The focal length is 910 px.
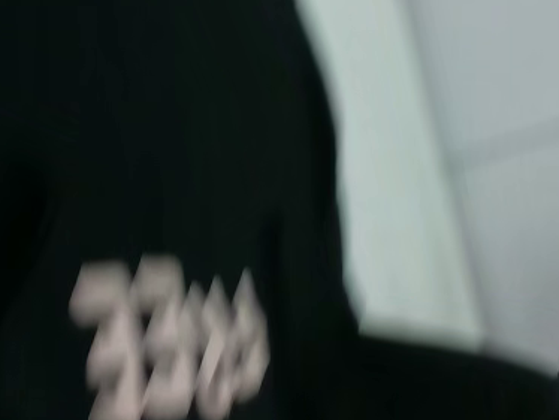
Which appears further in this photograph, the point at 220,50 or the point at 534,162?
the point at 534,162

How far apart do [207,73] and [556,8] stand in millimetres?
593

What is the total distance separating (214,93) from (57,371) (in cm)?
19.2

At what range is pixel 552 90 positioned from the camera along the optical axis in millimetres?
946

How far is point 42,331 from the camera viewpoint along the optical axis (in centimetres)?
31.3

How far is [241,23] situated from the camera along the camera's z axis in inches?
19.85

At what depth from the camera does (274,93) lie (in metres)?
0.53

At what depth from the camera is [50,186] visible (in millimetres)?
334

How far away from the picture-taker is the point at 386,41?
0.87 metres

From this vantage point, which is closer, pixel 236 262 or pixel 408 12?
pixel 236 262

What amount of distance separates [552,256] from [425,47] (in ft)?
0.85

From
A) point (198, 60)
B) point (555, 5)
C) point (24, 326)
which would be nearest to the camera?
point (24, 326)

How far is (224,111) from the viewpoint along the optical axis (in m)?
0.47

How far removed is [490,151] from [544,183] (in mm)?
64

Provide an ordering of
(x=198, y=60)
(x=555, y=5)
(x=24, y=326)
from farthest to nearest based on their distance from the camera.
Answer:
1. (x=555, y=5)
2. (x=198, y=60)
3. (x=24, y=326)

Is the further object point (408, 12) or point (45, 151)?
point (408, 12)

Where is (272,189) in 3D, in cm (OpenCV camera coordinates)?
(-0.4, -1.2, 50.8)

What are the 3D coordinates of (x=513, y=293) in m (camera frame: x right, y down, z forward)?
(0.246, 0.088, 0.970)

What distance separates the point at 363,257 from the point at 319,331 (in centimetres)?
13.3

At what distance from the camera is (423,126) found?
934mm

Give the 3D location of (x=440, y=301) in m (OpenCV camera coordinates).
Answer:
(0.145, 0.082, 0.830)

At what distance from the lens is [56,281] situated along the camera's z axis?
0.33 metres

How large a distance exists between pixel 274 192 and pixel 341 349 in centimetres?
10.4
